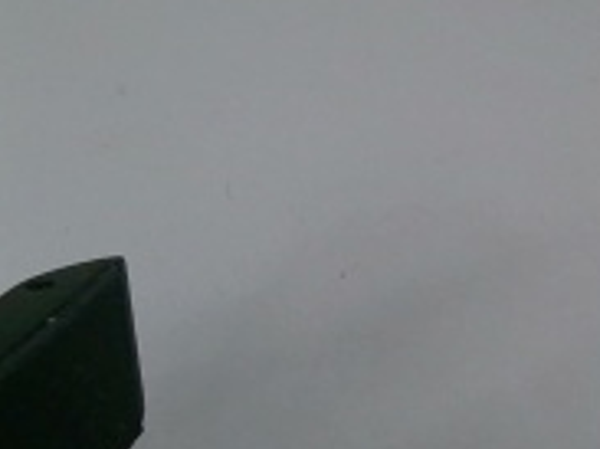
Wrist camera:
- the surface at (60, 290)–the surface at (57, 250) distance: 8 centimetres
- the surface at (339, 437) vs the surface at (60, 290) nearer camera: the surface at (60, 290)
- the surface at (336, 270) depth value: 16 centimetres
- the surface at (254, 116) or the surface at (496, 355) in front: the surface at (496, 355)
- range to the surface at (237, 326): 15 centimetres
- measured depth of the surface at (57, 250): 16 centimetres
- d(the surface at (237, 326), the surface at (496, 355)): 6 centimetres
